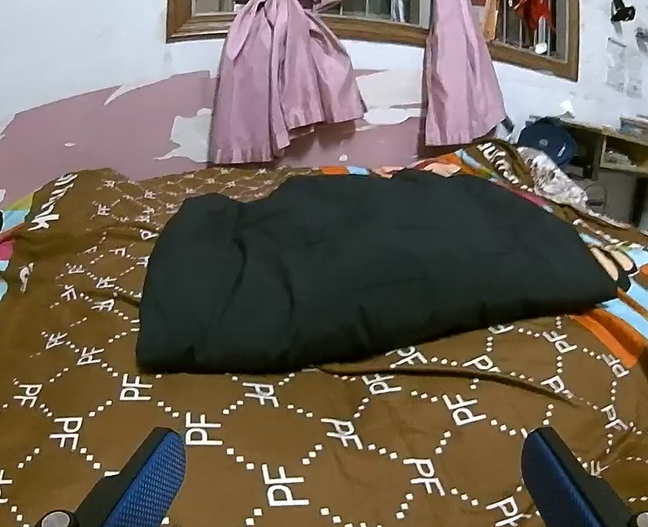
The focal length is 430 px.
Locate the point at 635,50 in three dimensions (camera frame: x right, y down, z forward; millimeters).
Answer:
(1774, -1324, 1755)

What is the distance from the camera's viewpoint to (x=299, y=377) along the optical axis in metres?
0.37

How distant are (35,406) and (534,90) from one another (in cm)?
200.4

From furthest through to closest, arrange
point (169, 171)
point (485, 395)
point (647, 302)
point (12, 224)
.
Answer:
1. point (169, 171)
2. point (12, 224)
3. point (647, 302)
4. point (485, 395)

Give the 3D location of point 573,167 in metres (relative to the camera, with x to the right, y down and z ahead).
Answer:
(0.969, -0.403, 1.436)

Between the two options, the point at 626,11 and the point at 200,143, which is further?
the point at 626,11

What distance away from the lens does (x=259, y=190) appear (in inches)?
41.91

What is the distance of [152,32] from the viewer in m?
1.09

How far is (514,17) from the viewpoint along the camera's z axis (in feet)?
5.01

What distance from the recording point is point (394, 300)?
0.37 meters

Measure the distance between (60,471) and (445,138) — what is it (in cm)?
152.3

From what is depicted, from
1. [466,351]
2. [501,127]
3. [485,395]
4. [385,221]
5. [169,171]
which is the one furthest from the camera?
[501,127]

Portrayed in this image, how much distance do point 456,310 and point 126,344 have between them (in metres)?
0.31

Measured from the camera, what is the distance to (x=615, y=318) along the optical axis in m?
0.43

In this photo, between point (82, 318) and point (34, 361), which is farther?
point (82, 318)

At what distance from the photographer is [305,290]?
363 mm

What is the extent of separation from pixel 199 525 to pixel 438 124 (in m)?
1.51

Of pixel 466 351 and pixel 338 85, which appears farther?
pixel 338 85

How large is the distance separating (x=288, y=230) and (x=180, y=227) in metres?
0.12

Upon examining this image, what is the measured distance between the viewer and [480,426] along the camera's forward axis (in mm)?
309

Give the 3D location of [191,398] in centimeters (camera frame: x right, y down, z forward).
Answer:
(-10.5, 10.4, 31.1)

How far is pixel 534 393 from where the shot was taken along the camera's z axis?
333 millimetres

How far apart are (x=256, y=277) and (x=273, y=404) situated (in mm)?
111
